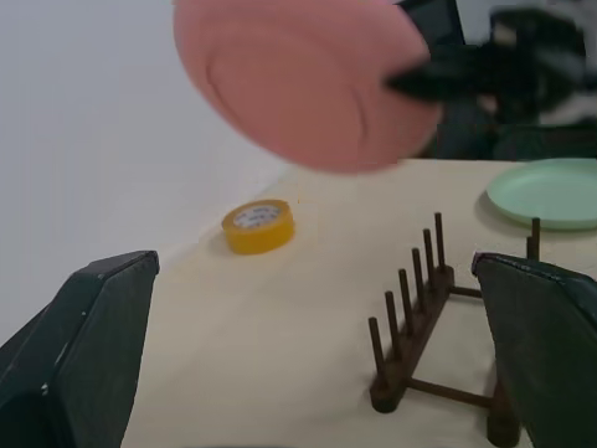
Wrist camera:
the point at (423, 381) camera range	414mm
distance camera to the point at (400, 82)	286mm
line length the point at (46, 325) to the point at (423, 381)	392mm
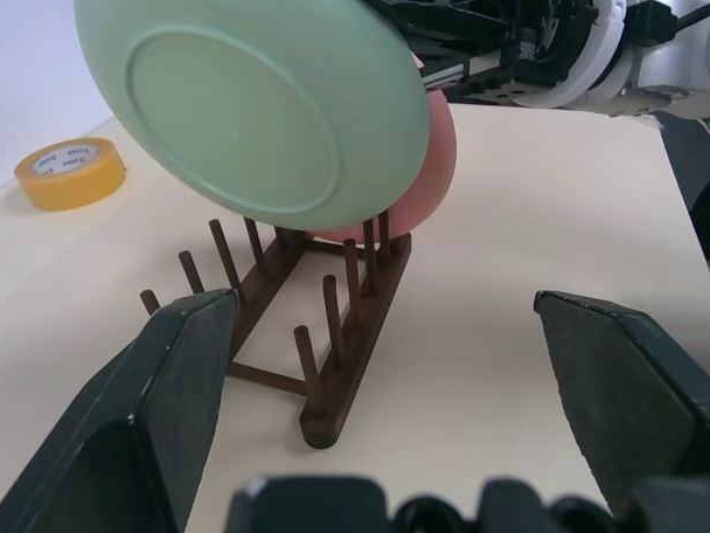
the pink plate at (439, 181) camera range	313mm
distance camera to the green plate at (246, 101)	192mm
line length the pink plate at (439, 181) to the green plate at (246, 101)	159mm
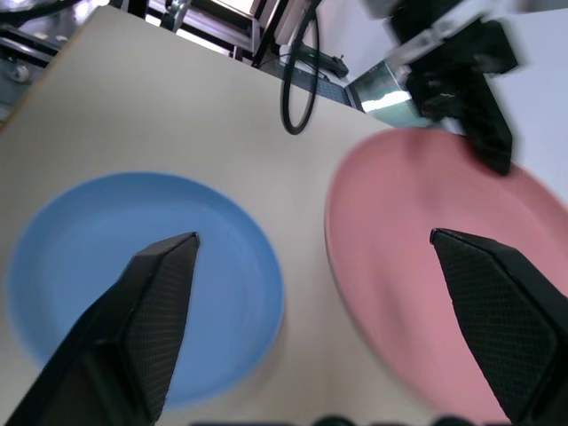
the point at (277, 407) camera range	239mm
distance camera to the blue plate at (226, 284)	291mm
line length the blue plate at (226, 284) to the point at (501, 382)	237mm
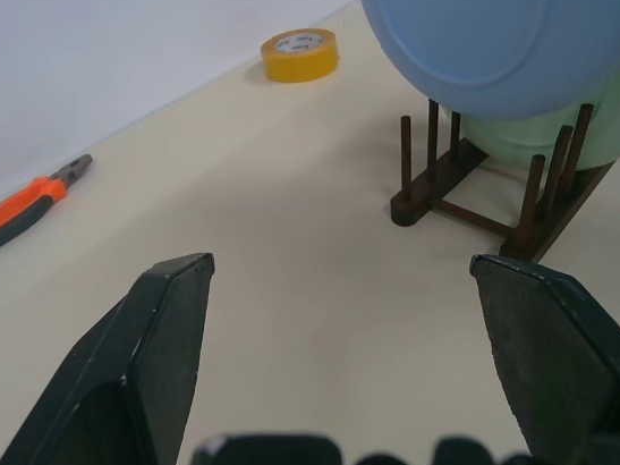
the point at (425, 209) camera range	354mm
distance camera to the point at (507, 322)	88mm
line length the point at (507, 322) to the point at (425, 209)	273mm
